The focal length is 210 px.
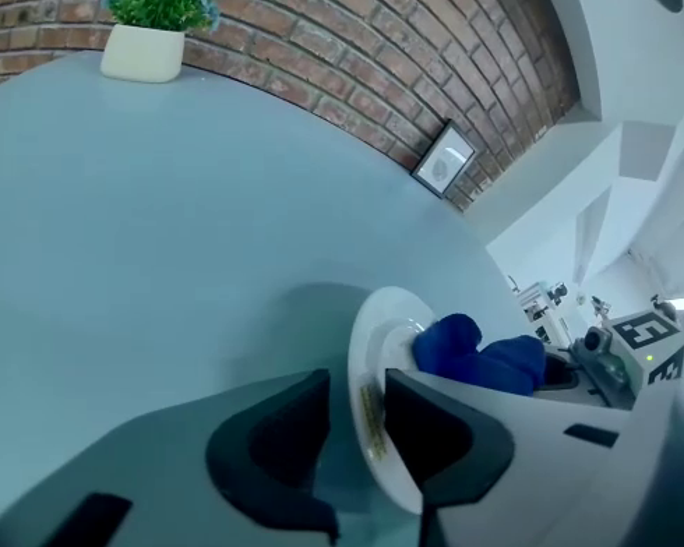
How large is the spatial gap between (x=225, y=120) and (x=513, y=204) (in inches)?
35.00

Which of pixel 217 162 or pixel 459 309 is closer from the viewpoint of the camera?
pixel 217 162

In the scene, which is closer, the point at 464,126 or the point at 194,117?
the point at 194,117

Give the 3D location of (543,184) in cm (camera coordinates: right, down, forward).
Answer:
(71.0, -31.3, 52.5)

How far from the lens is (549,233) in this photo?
27.71 inches

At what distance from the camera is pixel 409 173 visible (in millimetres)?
578

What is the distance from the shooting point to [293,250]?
164 mm

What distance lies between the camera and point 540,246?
2.554ft

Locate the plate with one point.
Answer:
(380, 328)

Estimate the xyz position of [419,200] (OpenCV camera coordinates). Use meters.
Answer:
(0.183, -0.175, 0.463)

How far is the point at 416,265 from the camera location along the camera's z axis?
0.26m

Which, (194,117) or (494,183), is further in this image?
(494,183)

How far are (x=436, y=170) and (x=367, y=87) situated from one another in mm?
311

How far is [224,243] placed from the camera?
133 millimetres

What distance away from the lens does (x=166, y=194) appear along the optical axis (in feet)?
0.41

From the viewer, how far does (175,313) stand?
0.305 ft

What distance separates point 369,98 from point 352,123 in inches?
2.92

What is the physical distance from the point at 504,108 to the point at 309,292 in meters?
0.79
